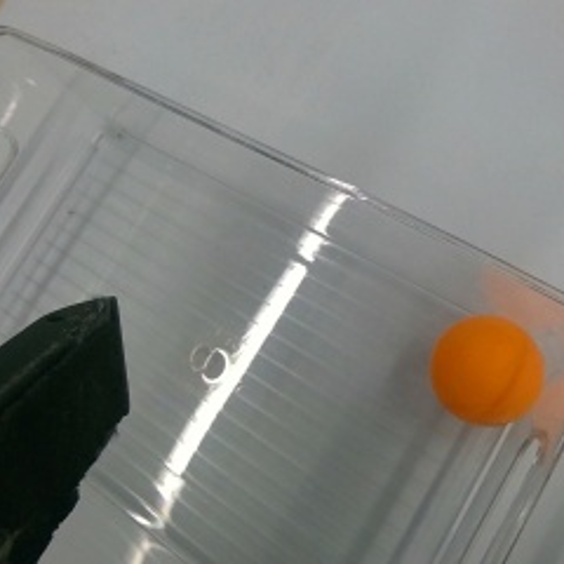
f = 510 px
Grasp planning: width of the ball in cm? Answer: 4.0 centimetres.
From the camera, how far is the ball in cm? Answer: 17.6 centimetres.
